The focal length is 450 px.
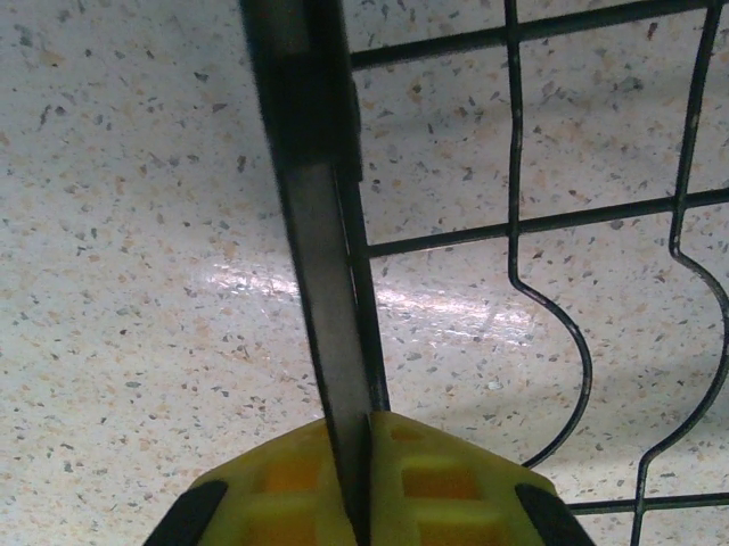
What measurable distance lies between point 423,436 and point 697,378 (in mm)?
125

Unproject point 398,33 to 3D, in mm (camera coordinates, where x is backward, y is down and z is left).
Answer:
(-102, -55, -8)

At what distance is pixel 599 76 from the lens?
4.21 inches

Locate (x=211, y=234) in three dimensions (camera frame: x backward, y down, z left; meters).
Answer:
(-0.121, -0.010, 0.042)

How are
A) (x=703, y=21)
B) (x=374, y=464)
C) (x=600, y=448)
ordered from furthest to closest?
(x=600, y=448) > (x=703, y=21) > (x=374, y=464)

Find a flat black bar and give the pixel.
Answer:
(325, 284)

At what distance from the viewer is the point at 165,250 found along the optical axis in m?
0.123

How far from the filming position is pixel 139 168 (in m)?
0.113

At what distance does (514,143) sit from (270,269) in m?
0.074

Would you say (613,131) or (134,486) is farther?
(134,486)

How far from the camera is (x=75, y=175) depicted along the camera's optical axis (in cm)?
11.3

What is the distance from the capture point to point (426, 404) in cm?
14.9

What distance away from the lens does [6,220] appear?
118 mm

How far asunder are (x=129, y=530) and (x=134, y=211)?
0.132m

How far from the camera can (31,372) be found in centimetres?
13.9

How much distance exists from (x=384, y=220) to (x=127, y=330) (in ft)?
0.277

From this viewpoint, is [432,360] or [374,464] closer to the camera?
[374,464]

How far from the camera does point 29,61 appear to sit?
10.2 cm
